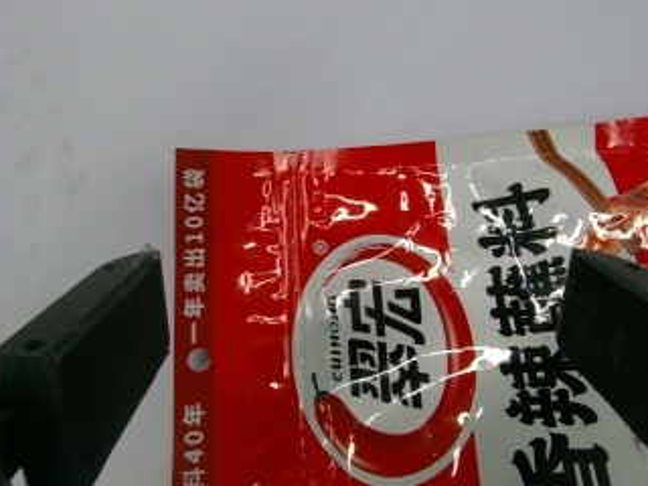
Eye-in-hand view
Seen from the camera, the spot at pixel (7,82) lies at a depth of 9 inches.
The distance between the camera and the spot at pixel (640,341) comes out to 3 inches.
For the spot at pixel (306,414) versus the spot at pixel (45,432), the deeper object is the spot at pixel (306,414).
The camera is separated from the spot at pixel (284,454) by 6 inches.
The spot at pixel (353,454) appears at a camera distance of 6 inches.
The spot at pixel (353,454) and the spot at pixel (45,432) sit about 4 inches from each other.
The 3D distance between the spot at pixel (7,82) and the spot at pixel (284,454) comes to 9 inches.
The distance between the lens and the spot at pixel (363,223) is 7 inches.
